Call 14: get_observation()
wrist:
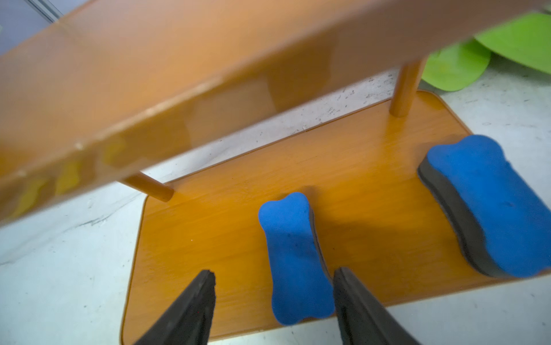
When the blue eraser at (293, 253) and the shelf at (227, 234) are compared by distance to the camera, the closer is the blue eraser.
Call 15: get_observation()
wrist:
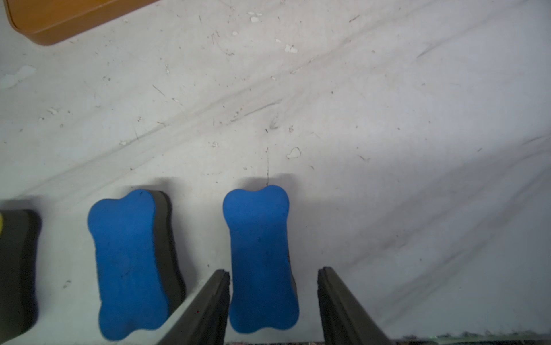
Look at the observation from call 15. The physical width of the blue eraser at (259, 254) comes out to three centimetres.
